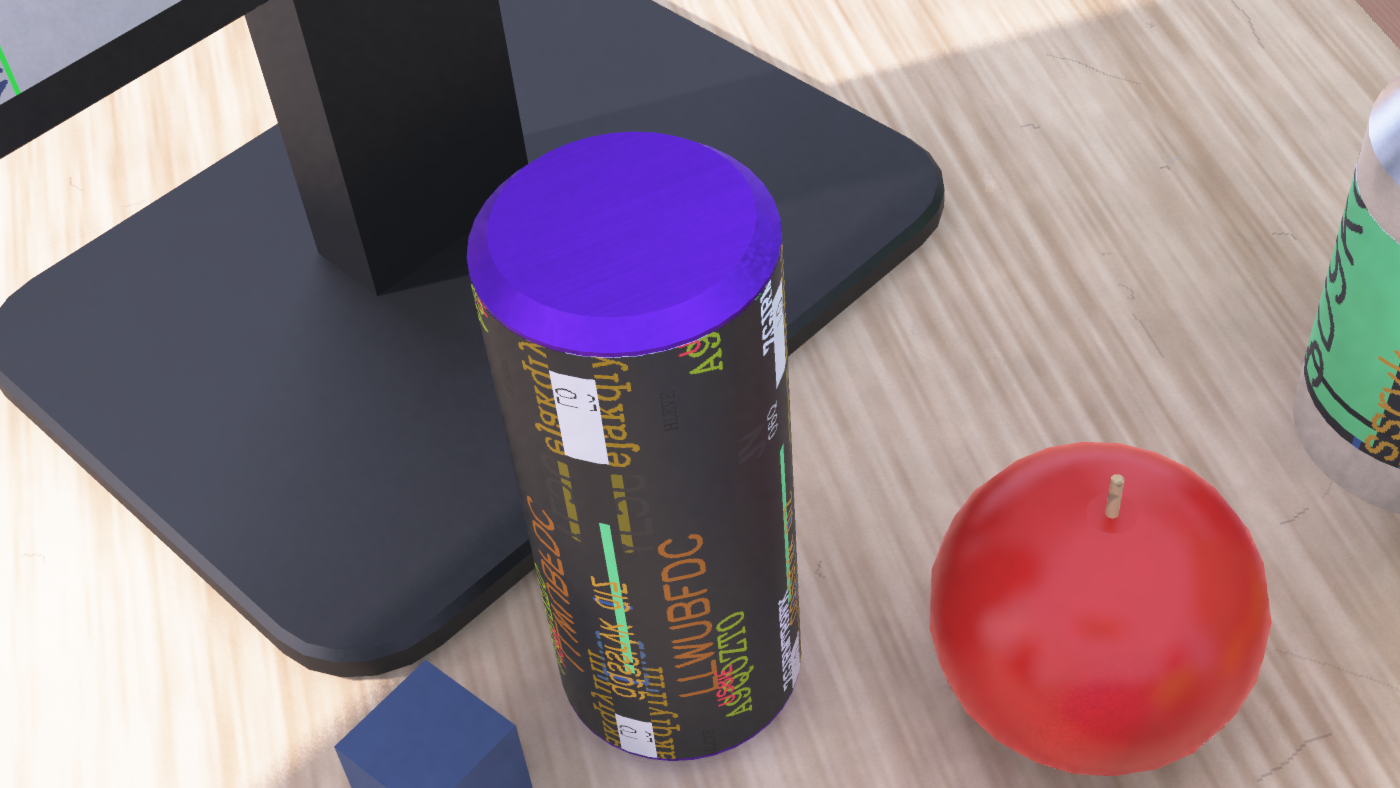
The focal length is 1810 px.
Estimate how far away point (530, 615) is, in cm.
41.2
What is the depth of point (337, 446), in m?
0.437
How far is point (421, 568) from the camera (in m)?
0.410
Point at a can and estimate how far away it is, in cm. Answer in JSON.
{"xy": [649, 431], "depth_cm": 30.0}
